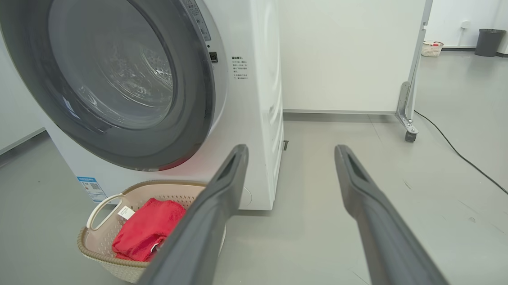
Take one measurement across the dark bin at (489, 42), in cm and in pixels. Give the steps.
Actual span ≈ 25.8 cm
Endpoints: (477, 40), (499, 44)
Apparent span = √((499 - 477)² + (44 - 40)²) = 22 px
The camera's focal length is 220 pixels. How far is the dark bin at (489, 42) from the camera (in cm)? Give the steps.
Depth = focal length × actual span / apparent span = 220 × 25.8 / 22 = 258.0 cm
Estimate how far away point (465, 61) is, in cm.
239.4
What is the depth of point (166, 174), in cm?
56.8
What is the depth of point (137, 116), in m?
0.499
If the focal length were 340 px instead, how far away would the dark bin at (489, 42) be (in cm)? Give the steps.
Depth = focal length × actual span / apparent span = 340 × 25.8 / 22 = 398.7 cm
